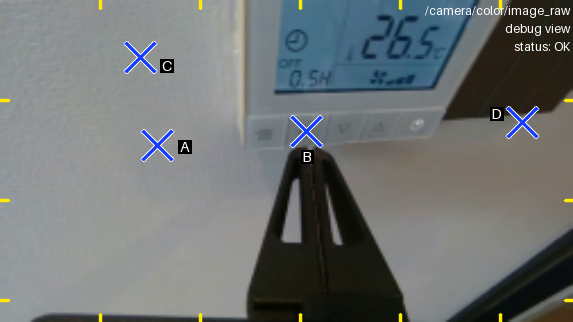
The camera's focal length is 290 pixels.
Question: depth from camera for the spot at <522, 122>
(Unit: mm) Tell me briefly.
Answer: Around 174 millimetres.

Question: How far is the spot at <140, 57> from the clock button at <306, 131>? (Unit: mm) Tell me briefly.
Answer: Straight line: 63 millimetres.

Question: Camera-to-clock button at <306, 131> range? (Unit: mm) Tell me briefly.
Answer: Around 112 millimetres.

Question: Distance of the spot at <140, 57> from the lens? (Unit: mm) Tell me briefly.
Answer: Approximately 95 millimetres.

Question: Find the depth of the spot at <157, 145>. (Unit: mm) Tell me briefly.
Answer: 120 millimetres or so.

